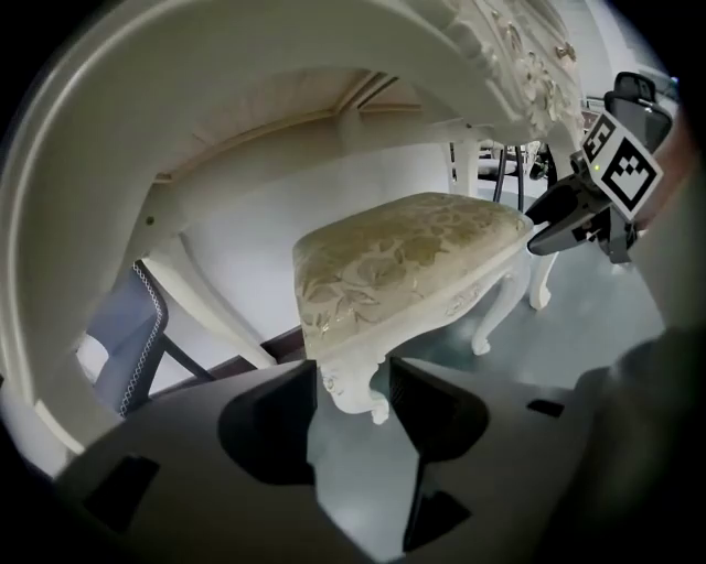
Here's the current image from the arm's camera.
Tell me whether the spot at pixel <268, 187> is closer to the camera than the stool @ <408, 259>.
no
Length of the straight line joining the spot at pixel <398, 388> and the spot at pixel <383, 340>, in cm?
As the crow flies, the spot at pixel <398, 388> to the spot at pixel <383, 340> is 6.3 cm.
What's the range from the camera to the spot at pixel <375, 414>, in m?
From where the picture was taken, the spot at pixel <375, 414> is about 0.331 m away.
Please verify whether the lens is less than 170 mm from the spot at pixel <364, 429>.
no
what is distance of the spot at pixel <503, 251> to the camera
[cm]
The spot at pixel <503, 251> is at a depth of 15.2 cm.
